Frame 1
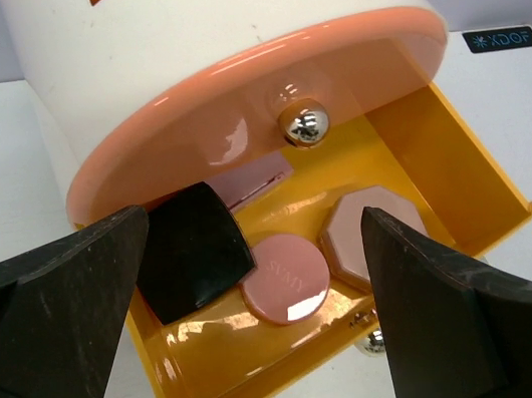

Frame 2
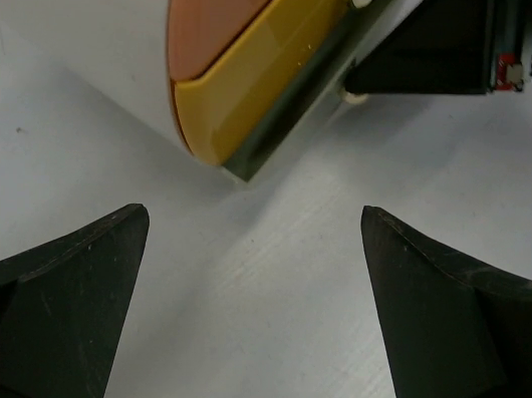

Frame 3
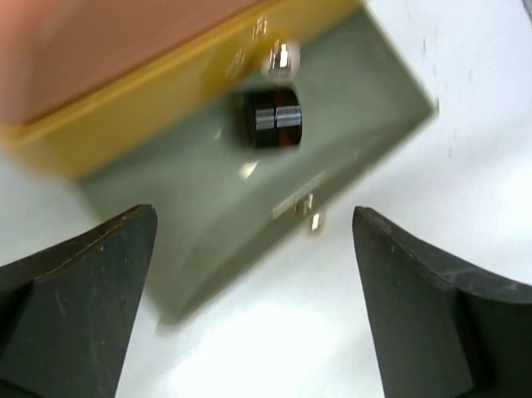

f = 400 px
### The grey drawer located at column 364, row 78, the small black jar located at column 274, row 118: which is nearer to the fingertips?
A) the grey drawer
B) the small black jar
B) the small black jar

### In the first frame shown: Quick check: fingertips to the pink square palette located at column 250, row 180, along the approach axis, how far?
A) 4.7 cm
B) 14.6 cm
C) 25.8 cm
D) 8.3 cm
D) 8.3 cm

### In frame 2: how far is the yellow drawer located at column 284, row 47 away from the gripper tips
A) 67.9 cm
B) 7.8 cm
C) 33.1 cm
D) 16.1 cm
B) 7.8 cm

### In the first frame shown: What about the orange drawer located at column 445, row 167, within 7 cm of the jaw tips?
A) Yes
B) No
B) No

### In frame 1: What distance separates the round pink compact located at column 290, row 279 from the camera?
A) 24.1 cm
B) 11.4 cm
A) 24.1 cm

